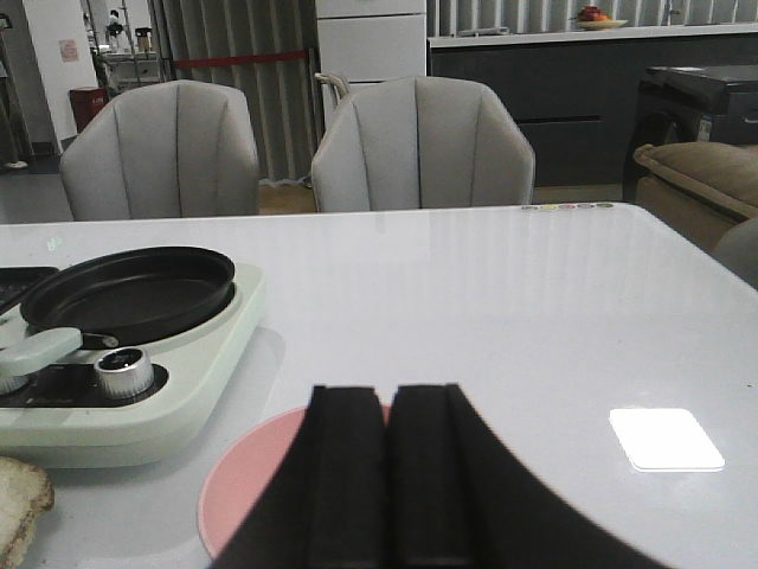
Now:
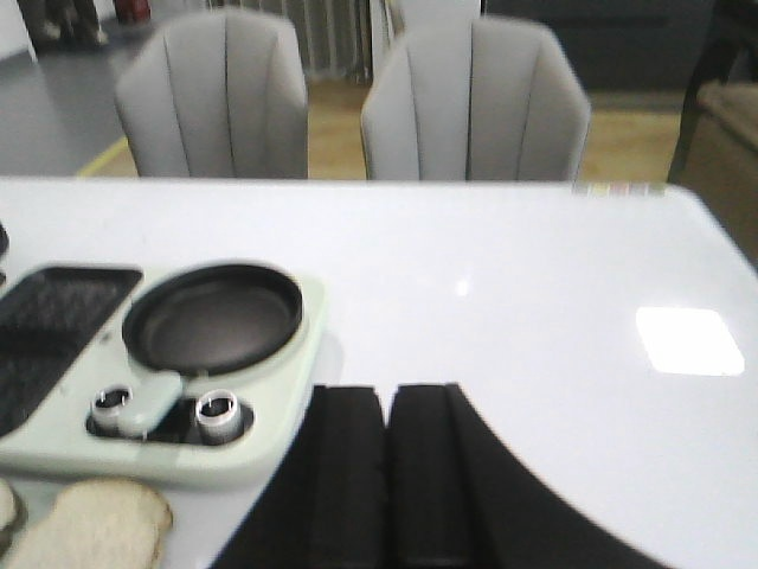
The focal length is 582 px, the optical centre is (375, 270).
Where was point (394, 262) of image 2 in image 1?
[342, 266]
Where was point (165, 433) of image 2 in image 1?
[55, 398]
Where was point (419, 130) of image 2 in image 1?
[371, 184]
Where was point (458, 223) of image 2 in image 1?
[409, 235]
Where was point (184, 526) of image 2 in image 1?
[72, 513]
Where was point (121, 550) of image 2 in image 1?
out of view
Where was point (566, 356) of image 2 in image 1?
[528, 332]
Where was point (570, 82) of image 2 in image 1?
[512, 129]
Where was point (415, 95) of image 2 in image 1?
[364, 150]
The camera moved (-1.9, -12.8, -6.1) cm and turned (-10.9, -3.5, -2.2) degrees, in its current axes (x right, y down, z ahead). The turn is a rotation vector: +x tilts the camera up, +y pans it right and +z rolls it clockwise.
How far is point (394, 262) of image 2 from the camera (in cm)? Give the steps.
Same point in image 1: (342, 266)
Lens distortion: small
With the camera's turn undone = (342, 266) rotated by (10.9, 3.5, 2.2) degrees = (380, 153)
Parallax in y = 153 - 262 = -109 px
Pixels from centre = 153 - 270 = -117 px
Depth = (focal length × move down - pixels from centre × move ahead) / parallax = (582 × (-12.8) - (-117) × (-6.1)) / (-109) = (-7449.6 - 713.7) / (-109) = -8163.3 / (-109) = 74.9 cm
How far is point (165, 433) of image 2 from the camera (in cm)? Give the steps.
Same point in image 1: (55, 398)
Lens distortion: small
With the camera's turn undone = (55, 398) rotated by (10.9, 3.5, 2.2) degrees = (104, 272)
Parallax in y = 272 - 433 = -161 px
Pixels from centre = 272 - 270 = 2 px
Depth = (focal length × move down - pixels from centre × move ahead) / parallax = (582 × (-12.8) - 2 × (-6.1)) / (-161) = (-7449.6 - (-12.2)) / (-161) = -7437.4 / (-161) = 46.2 cm
